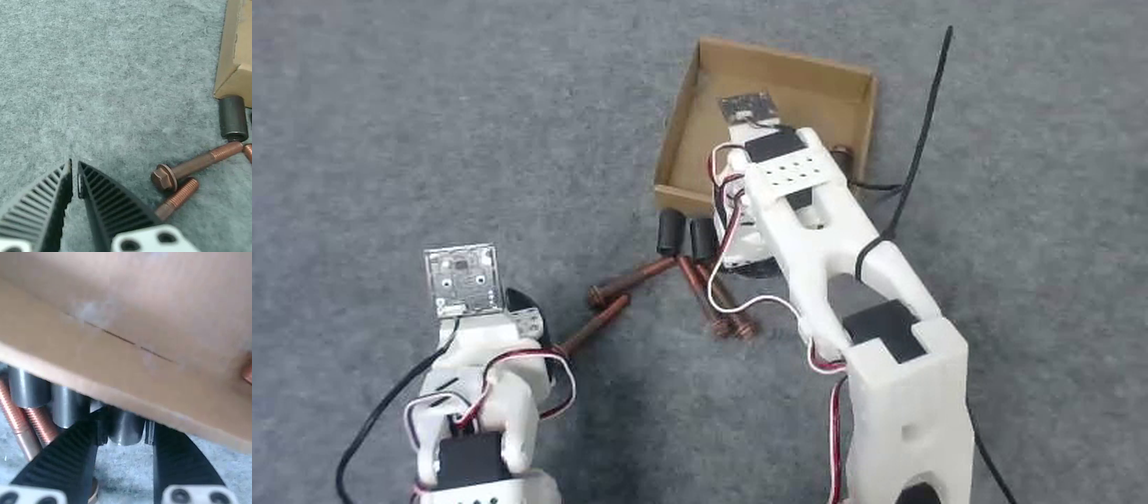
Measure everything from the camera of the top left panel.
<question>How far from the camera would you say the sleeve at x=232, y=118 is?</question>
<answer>It's roughly 169 millimeters from the lens.</answer>
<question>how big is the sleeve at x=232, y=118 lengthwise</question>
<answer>Looks like 34 millimeters.</answer>
